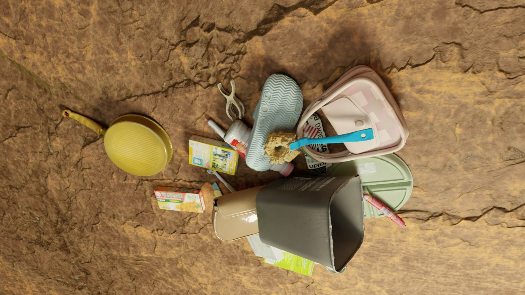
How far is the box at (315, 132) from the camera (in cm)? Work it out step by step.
Edges: (309, 117), (322, 174)
True size ≈ 14.6 cm
Size in the image = √((322 - 309)² + (174 - 117)²) = 58 px
Focal length ≈ 380 px
Depth = focal length · true size / size in the image = 380 · 14.6 / 58 = 95.7 cm
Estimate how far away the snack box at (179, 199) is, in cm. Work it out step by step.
Edges: (155, 197), (204, 201)
True size ≈ 15.4 cm
Size in the image = √((204 - 155)² + (201 - 197)²) = 49 px
Depth = focal length · true size / size in the image = 380 · 15.4 / 49 = 119.4 cm
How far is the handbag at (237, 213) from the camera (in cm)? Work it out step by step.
Edges: (236, 191), (236, 239)
True size ≈ 13.8 cm
Size in the image = 239 - 191 = 48 px
Depth = focal length · true size / size in the image = 380 · 13.8 / 48 = 109.2 cm
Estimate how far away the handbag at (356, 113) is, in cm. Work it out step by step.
Edges: (296, 130), (408, 131)
True size ≈ 25.4 cm
Size in the image = √((408 - 296)² + (131 - 130)²) = 112 px
Depth = focal length · true size / size in the image = 380 · 25.4 / 112 = 86.2 cm
